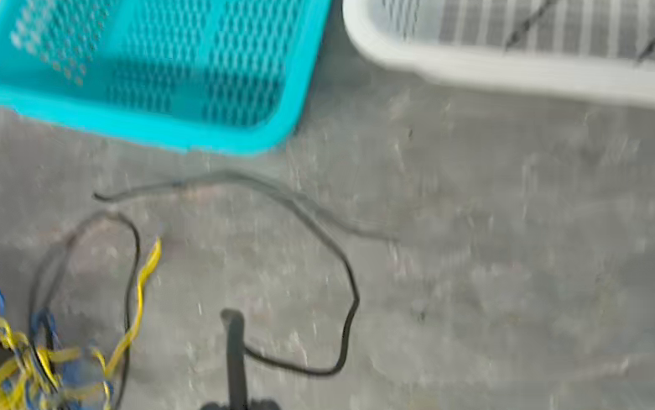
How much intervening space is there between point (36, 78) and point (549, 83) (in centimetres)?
36.3

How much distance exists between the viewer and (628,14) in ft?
1.310

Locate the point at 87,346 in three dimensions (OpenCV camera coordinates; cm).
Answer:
(-18.2, 9.9, 42.2)

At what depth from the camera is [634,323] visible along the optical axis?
1.198 feet

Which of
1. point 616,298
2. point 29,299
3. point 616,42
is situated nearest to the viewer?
point 616,298

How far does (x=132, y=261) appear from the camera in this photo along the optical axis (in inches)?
16.96

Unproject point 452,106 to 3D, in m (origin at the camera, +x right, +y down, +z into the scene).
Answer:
(0.085, -0.067, 0.411)

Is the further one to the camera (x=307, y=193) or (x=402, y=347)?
(x=307, y=193)

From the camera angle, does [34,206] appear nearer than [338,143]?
No

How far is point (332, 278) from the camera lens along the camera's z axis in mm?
400

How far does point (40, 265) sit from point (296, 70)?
0.277 m

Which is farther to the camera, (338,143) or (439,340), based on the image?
(338,143)

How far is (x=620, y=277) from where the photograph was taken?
371 millimetres

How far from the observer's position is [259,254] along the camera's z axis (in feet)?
1.357

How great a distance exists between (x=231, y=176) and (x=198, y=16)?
0.142m

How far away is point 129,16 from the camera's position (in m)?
0.482

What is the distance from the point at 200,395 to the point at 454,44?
291 mm

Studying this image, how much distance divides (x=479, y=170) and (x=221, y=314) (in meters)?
0.199

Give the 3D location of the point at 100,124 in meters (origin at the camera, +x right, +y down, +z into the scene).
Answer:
(-0.146, -0.048, 0.341)

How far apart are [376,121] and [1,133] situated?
347 millimetres

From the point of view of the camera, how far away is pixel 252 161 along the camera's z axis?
1.410 feet

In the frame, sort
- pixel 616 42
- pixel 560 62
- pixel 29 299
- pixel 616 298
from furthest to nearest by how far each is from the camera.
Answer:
pixel 29 299
pixel 616 42
pixel 616 298
pixel 560 62

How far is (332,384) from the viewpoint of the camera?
38.6 centimetres
